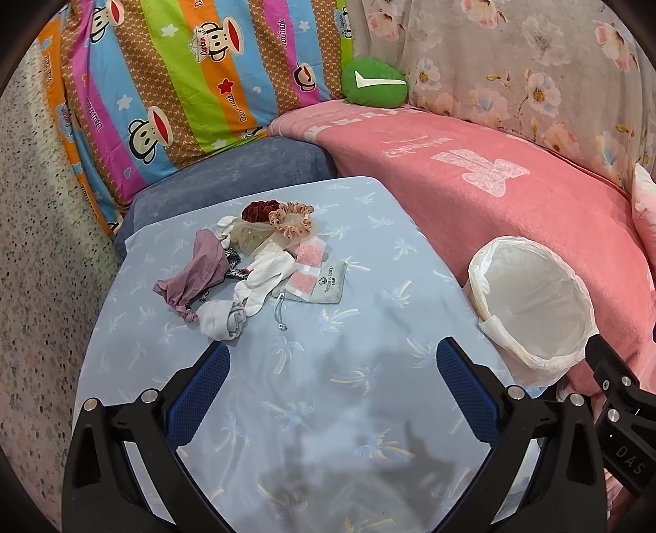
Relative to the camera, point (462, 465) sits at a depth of 17.1 centimetres.
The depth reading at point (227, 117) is 84.3 centimetres.
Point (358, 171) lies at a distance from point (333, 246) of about 39.1 centimetres.
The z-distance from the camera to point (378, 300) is 33.3 centimetres.
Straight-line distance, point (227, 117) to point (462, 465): 120.7 centimetres.
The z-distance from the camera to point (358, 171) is 71.0 centimetres.
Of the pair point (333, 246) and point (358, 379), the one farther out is point (333, 246).
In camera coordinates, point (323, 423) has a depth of 22.7 centimetres.
